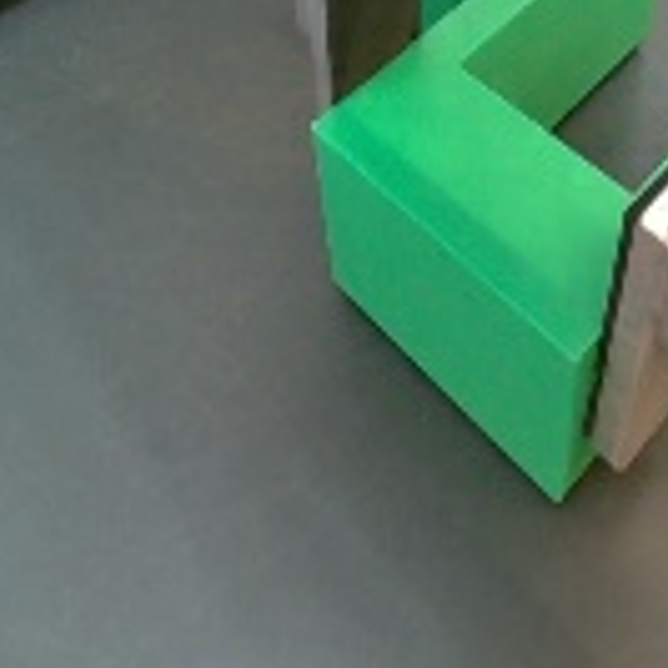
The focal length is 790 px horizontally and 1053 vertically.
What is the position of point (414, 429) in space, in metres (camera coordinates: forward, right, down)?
(0.149, 0.015, 0.014)

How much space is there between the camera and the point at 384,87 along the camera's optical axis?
0.16 m

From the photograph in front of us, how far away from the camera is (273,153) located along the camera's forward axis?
195 millimetres

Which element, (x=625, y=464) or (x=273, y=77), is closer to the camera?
(x=625, y=464)

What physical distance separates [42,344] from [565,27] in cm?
12.9

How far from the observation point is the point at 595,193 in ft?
0.46

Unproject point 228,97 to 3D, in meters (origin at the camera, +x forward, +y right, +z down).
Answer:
(0.208, -0.026, -0.044)

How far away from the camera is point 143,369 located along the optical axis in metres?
0.17

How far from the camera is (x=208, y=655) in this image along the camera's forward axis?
13.1 centimetres

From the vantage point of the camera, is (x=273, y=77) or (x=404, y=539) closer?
(x=404, y=539)

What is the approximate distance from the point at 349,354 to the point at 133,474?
4.5cm

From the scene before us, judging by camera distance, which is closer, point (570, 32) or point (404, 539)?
point (404, 539)

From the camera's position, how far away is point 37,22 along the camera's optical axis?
23.6cm

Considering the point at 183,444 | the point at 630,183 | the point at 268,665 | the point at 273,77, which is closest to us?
the point at 268,665

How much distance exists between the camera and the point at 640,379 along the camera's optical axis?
12.1 centimetres

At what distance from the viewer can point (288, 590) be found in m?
0.14

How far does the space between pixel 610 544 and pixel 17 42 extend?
18.7 cm

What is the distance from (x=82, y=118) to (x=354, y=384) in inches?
3.85

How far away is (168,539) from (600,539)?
77mm

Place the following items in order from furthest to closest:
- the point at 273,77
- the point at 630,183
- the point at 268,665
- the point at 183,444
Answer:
the point at 273,77
the point at 630,183
the point at 183,444
the point at 268,665

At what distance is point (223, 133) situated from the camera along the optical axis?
0.660 feet

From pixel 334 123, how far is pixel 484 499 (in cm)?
6.3

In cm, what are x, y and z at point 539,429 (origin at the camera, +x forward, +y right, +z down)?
(13.8, 3.7, 1.3)
